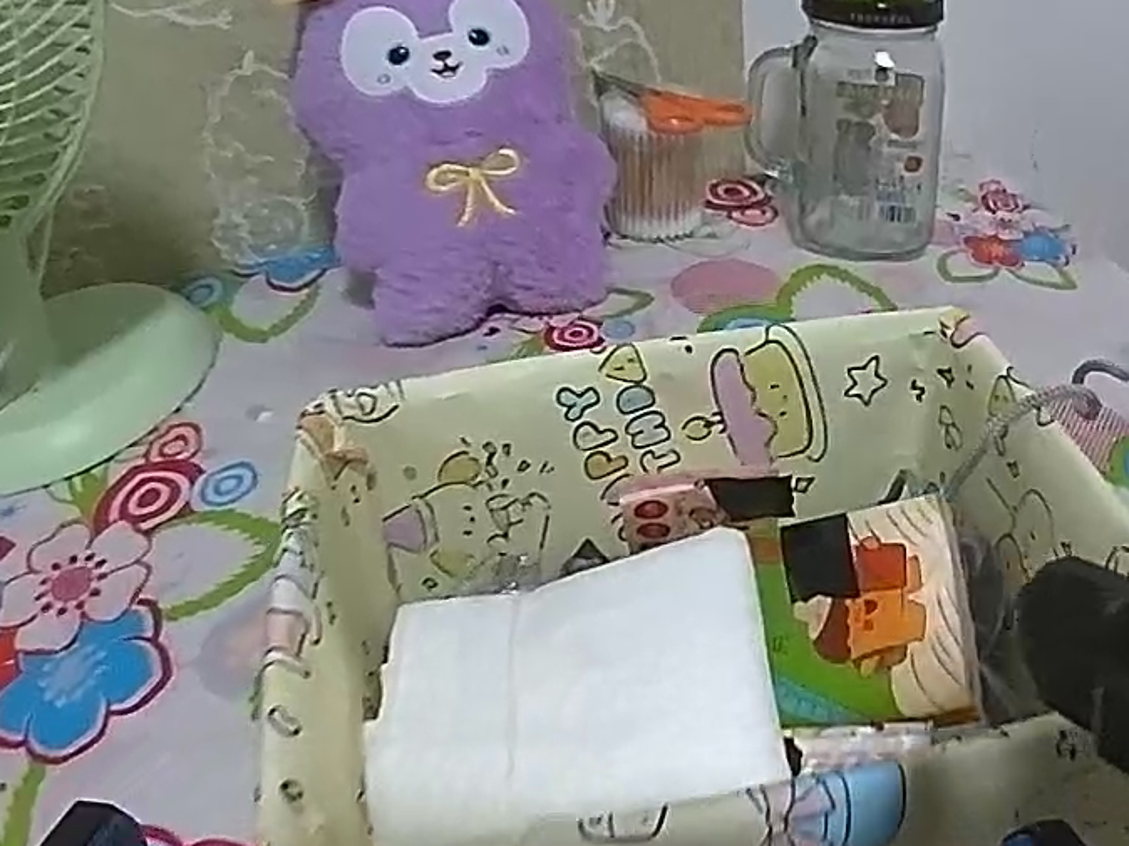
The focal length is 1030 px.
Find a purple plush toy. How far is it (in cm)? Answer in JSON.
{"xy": [433, 72], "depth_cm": 44.4}
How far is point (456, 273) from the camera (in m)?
0.464
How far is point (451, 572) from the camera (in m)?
0.311
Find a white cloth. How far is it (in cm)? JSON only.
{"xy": [618, 684], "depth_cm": 21.2}
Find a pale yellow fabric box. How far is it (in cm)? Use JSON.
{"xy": [461, 479], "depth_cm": 29.1}
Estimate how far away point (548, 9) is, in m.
0.472
